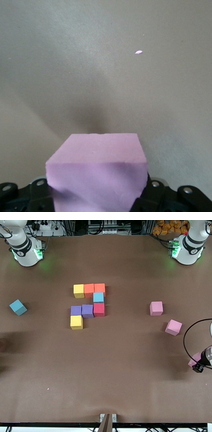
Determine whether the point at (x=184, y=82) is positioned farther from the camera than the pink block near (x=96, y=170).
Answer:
yes
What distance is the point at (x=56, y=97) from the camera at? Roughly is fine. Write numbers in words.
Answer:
twenty-three centimetres
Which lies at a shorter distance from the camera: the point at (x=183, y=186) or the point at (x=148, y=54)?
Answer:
the point at (x=183, y=186)
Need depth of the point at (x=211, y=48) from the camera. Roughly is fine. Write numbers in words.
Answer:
twenty-one centimetres
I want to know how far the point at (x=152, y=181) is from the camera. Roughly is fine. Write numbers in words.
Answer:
twelve centimetres
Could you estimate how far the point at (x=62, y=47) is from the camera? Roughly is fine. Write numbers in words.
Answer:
twenty-two centimetres
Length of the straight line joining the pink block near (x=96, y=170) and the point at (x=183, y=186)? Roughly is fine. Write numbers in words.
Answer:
six centimetres
